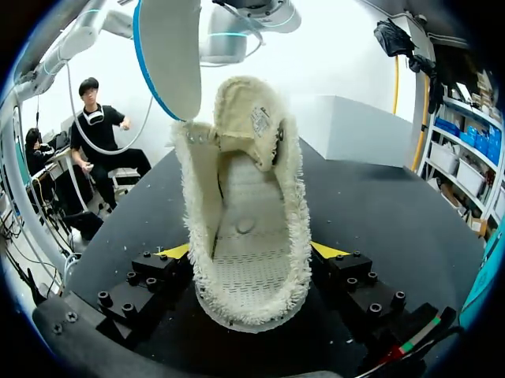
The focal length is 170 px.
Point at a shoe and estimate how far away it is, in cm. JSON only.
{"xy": [246, 220], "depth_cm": 14.8}
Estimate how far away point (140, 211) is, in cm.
17.0
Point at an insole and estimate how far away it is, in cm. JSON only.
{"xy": [251, 260], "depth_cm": 11.5}
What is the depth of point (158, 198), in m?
0.195
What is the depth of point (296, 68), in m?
1.181
